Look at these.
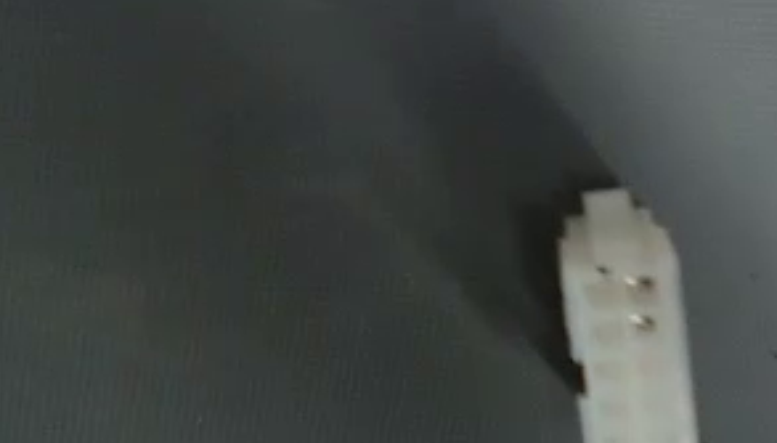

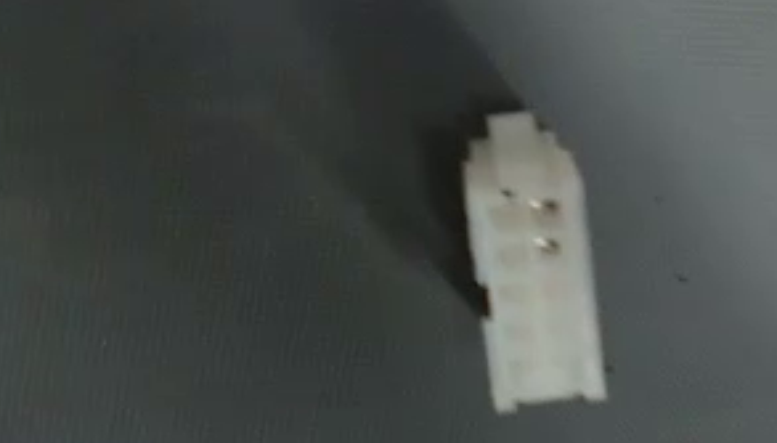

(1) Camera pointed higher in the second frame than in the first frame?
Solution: No
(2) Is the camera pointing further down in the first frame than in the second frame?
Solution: No
